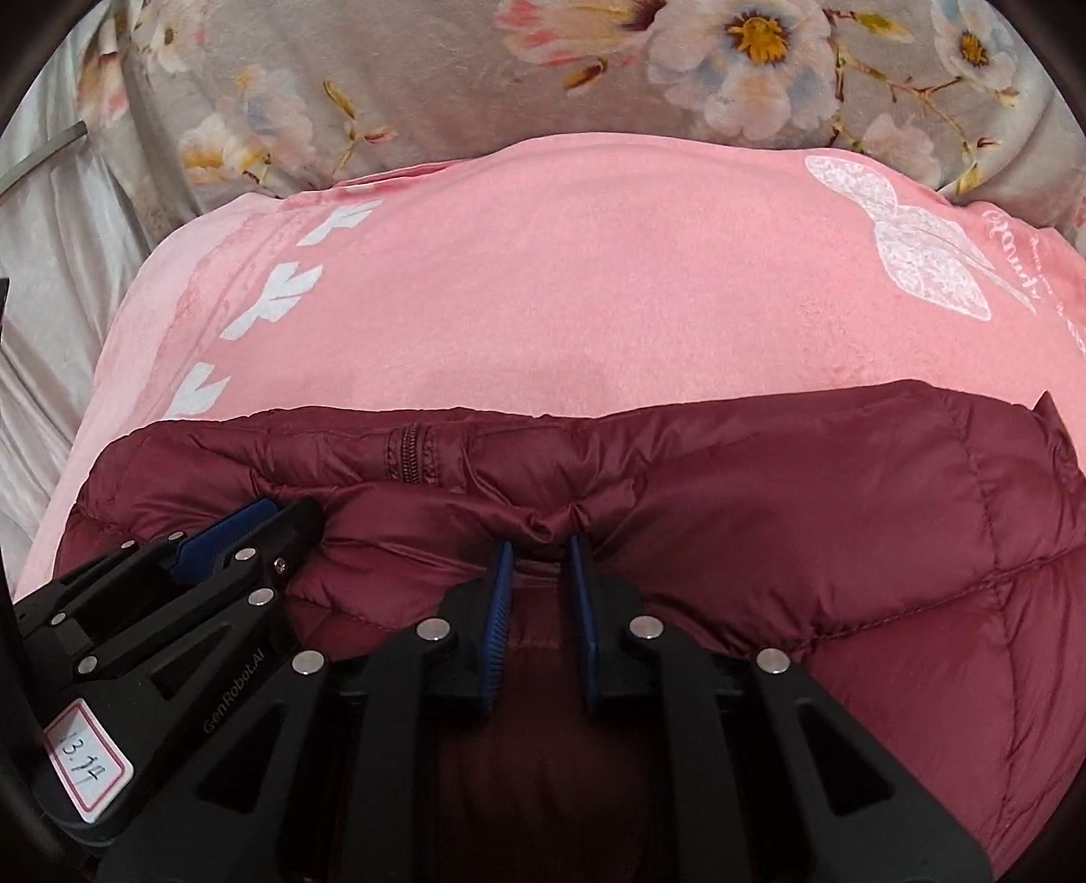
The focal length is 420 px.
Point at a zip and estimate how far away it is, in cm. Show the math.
Position in the image: (408, 445)
Edges: (410, 424), (411, 484)
Size in pixels = √((411 − 410)² + (484 − 424)²) = 60 px
Actual size ≈ 2.2 cm
Depth = focal length × actual size / size in pixels = 420 × 2.2 / 60 = 15.4 cm
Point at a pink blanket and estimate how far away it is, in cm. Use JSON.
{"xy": [567, 274], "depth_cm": 24.2}
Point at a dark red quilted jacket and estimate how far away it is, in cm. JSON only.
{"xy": [827, 528], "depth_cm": 10.0}
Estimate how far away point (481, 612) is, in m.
0.090
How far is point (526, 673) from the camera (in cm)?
9.9
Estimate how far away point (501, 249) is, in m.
0.278
